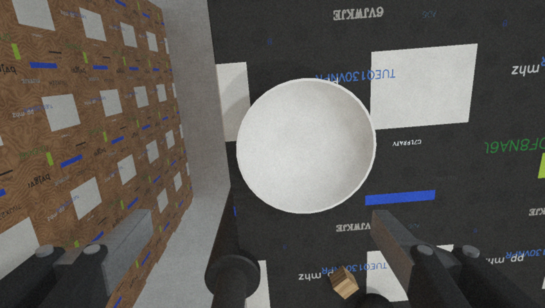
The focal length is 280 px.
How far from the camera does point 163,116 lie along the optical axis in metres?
1.090

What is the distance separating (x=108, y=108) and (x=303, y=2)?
59.3 cm

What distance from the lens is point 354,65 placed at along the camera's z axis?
0.379 meters

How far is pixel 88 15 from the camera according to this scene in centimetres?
66.8

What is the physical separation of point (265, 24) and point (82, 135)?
1.623 feet

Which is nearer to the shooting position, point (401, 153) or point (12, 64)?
point (401, 153)

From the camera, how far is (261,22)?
36.1cm

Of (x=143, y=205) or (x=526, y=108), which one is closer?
(x=526, y=108)

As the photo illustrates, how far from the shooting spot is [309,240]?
0.453 metres

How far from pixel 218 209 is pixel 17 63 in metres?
1.080

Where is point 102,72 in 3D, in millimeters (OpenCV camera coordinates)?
(-430, -207, 707)

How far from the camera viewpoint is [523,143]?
1.368 feet

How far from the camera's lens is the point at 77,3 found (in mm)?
631

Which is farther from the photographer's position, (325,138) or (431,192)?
(431,192)

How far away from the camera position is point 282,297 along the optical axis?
1.584 feet

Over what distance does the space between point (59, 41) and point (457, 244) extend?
0.836 m

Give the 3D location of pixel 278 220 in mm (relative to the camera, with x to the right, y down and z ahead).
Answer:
(9, 105, 441)

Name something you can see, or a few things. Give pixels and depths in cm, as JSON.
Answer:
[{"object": "bowl", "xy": [305, 145], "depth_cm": 40.4}, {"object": "cube", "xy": [343, 282], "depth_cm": 44.2}]
